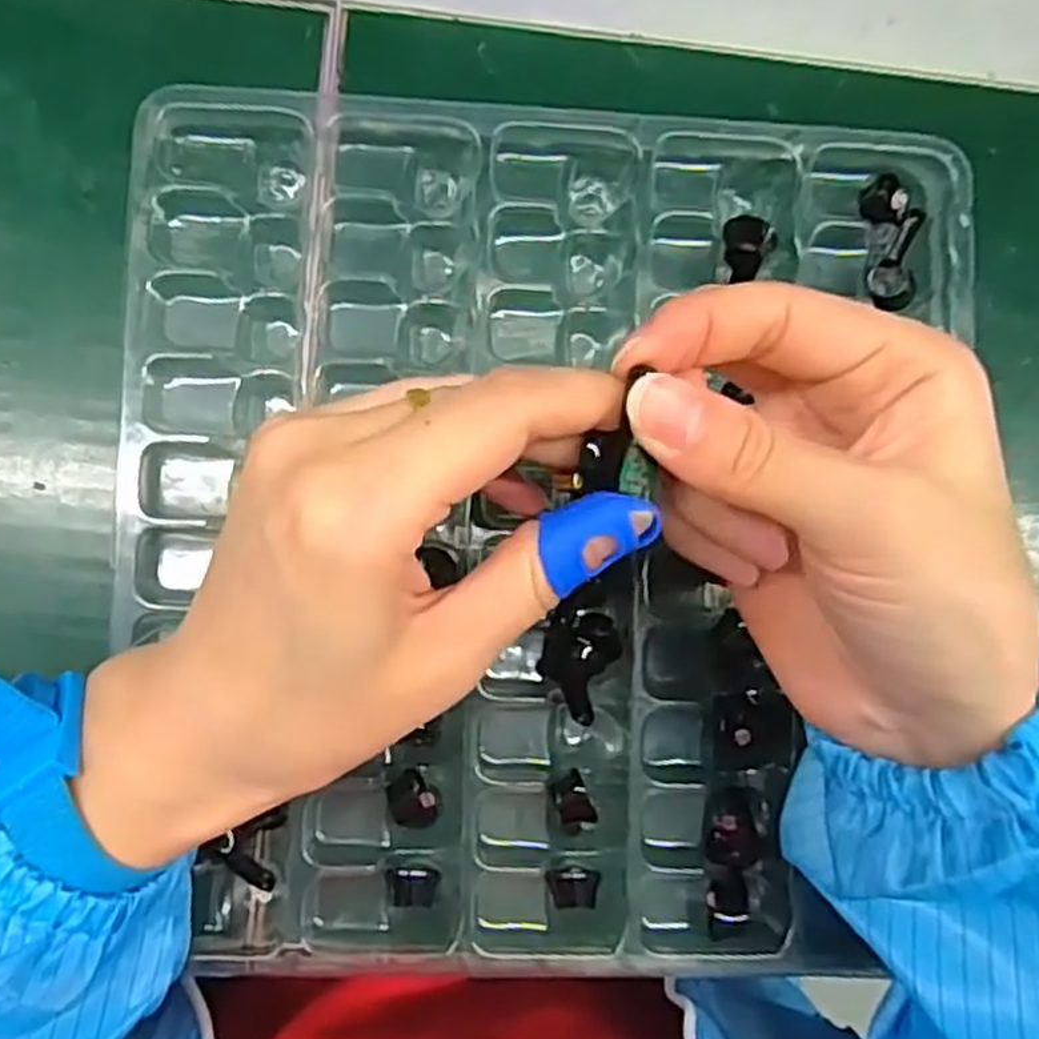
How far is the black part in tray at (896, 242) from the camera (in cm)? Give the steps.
Edges: (889, 171), (900, 313)
True span ≈ 4.5 cm
Span in pixels = √((900 - 889)² + (313 - 171)²) = 142 px
Focal length ≈ 900 px
Depth = focal length · true span / span in pixels = 900 · 4.5 / 142 = 28.5 cm
